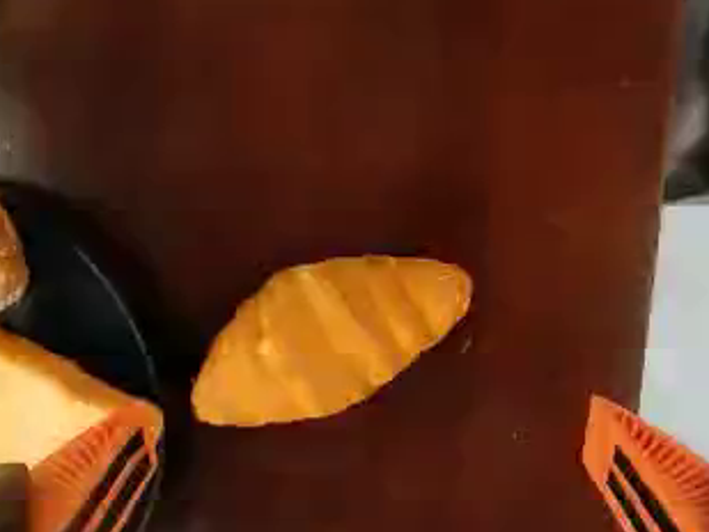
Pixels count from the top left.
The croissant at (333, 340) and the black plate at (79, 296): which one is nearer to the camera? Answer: croissant
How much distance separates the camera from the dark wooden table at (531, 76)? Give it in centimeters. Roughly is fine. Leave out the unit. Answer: 25
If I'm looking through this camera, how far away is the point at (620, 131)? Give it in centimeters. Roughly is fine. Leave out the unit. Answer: 25
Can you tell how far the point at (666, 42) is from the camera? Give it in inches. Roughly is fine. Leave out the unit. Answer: 9
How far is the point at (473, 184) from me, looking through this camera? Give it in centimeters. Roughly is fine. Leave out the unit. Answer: 26
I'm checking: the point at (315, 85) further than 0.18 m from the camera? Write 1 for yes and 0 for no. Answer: 1
